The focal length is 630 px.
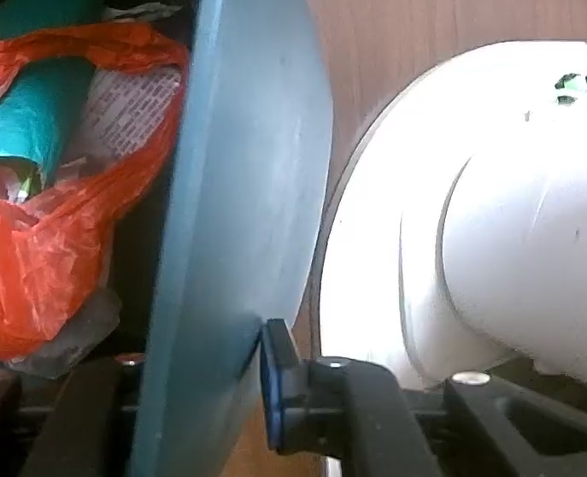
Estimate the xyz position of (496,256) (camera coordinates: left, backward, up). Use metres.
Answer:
(-0.131, -0.400, -0.013)

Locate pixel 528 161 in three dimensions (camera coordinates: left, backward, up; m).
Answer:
(-0.155, -0.402, 0.048)

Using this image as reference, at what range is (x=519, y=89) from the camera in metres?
0.482

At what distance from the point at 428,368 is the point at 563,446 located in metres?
0.405

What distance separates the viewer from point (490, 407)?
88mm

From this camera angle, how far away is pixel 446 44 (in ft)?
1.584

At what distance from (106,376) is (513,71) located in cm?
46.3

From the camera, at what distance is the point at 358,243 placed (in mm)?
445

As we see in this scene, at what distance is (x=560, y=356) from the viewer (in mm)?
370

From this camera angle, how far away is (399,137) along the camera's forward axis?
45.2 cm

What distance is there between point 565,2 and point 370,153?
0.860 ft

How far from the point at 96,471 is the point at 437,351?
1.413 ft

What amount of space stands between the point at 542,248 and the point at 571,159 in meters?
0.059

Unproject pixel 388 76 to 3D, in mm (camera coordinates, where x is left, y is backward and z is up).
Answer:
(-72, -469, 120)

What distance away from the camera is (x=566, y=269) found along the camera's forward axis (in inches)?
13.44

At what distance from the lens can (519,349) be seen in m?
0.419

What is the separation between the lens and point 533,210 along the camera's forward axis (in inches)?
14.68
